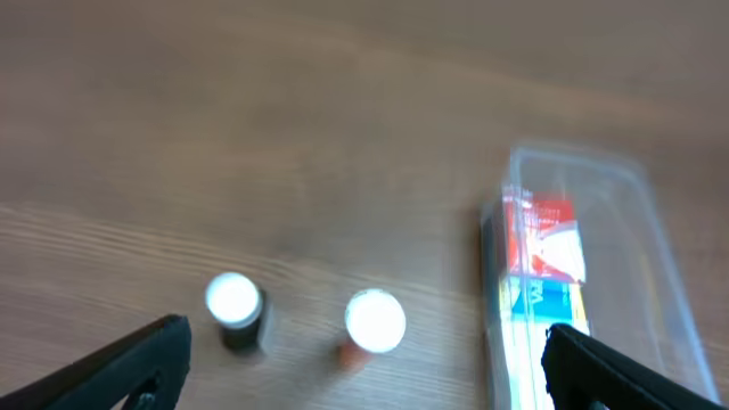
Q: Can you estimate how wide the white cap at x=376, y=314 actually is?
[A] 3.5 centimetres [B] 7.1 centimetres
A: A
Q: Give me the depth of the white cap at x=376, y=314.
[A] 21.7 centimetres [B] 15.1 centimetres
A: A
